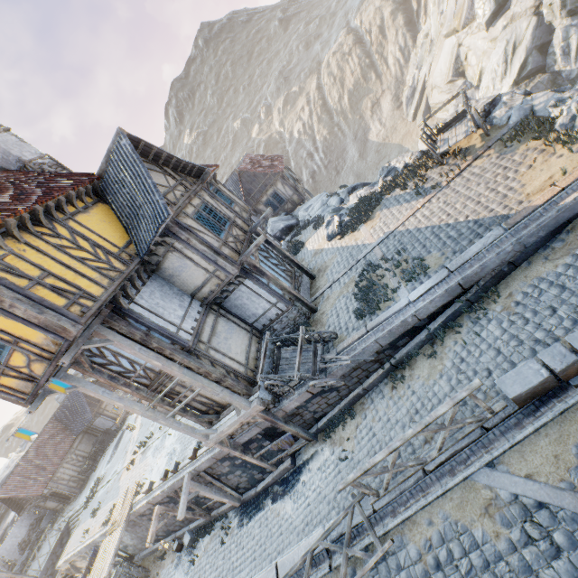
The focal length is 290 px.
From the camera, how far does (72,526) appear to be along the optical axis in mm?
25141

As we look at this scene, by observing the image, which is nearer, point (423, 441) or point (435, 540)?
point (435, 540)

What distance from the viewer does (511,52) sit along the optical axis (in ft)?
75.6

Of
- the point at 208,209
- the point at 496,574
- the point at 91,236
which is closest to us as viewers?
the point at 496,574

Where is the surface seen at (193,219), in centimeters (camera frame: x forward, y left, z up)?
(1102, 363, 264)

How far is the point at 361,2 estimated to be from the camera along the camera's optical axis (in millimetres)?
52531

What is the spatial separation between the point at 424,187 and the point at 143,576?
82.8 ft

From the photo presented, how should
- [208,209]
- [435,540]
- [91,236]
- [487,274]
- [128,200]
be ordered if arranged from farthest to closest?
[208,209]
[128,200]
[91,236]
[487,274]
[435,540]

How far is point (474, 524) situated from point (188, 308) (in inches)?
394

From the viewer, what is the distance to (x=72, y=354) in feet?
24.6

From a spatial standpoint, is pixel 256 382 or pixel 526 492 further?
pixel 256 382

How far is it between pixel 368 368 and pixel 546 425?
5.47 m

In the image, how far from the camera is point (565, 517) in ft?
13.7

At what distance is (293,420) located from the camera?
11.7m

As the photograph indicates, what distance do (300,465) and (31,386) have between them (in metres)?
9.88

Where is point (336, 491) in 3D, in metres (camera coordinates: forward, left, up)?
(9.82, -1.61, -6.89)

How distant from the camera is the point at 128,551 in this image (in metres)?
18.7

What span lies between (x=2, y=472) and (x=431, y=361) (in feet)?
196

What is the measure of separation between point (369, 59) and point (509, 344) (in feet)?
179

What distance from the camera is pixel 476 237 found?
833 centimetres

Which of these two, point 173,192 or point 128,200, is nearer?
point 128,200

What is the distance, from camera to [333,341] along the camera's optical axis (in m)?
10.7

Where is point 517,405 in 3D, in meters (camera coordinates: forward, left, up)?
(5.13, -4.07, -2.08)
